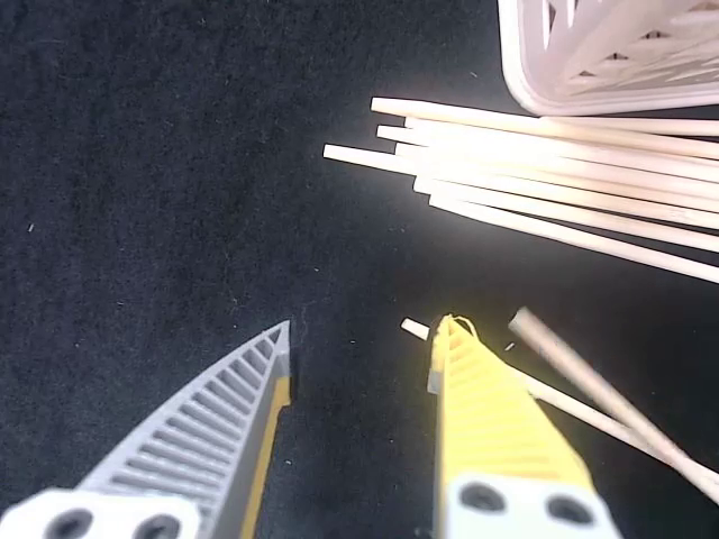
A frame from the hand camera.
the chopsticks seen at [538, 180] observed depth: 19 centimeters
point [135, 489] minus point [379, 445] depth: -11 centimeters
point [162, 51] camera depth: 18 centimeters
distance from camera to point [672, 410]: 19 centimeters
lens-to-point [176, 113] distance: 18 centimeters
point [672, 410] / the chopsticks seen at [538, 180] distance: 10 centimeters
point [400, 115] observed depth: 18 centimeters
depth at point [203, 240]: 18 centimeters
